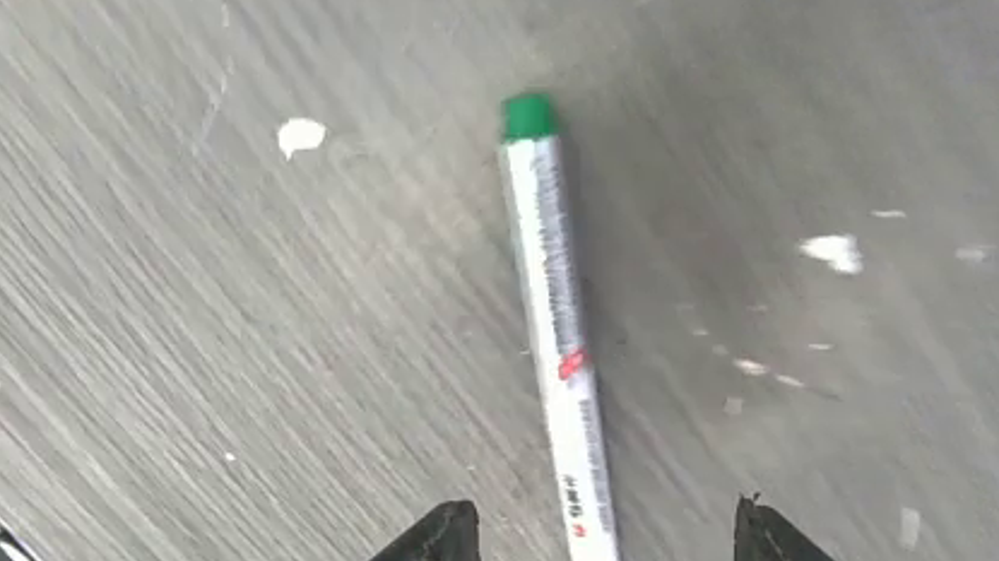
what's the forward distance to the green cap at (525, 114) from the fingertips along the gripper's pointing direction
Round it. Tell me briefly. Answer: Around 7 cm to go.
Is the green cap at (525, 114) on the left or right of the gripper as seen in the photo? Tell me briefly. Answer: The green cap at (525, 114)? left.
